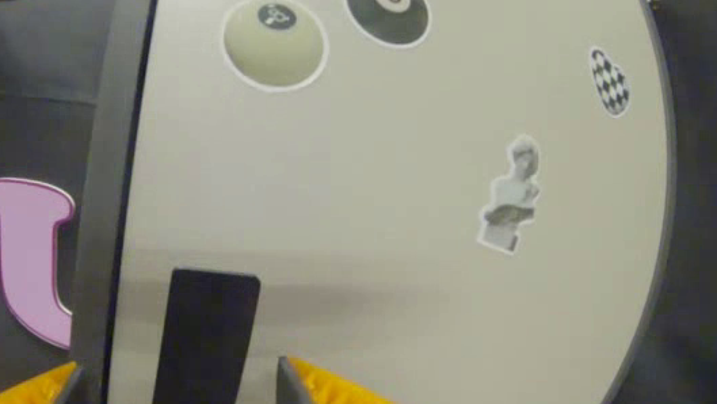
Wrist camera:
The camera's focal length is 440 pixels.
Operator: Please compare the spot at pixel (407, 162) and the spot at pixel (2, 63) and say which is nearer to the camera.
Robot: The spot at pixel (407, 162)
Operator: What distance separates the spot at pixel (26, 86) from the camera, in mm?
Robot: 496 millimeters
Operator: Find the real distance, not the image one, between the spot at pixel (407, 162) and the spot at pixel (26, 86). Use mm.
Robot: 613 millimeters
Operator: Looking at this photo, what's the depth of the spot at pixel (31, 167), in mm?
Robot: 504 millimeters
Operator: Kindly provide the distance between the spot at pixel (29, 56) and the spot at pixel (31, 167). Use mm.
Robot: 204 millimeters
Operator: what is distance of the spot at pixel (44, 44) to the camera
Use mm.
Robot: 501 millimeters
